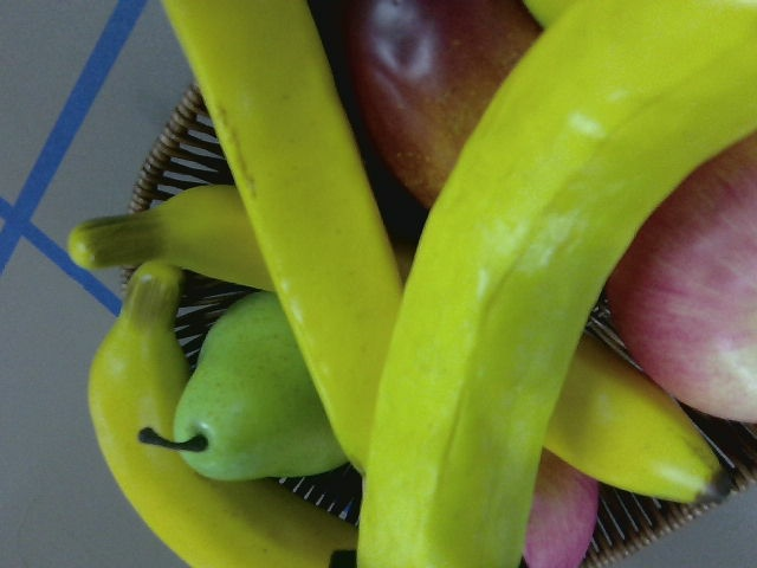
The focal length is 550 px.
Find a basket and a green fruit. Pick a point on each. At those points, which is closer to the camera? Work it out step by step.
Basket: pixel (185, 159), depth ≈ 19.6 cm
Green fruit: pixel (251, 401), depth ≈ 17.1 cm
Compare the depths: 17.1 < 19.6
Closer: green fruit
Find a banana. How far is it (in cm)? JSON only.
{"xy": [217, 523], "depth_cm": 20.4}
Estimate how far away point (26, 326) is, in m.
0.29
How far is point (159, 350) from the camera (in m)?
0.20
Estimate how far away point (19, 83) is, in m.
0.24
